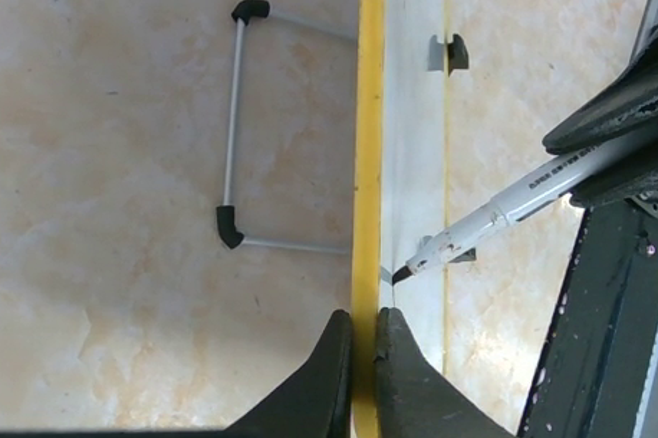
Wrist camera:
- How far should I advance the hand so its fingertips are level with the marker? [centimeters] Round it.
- The marker: 4 cm.
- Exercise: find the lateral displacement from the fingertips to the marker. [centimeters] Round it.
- For the marker: 5 cm right.
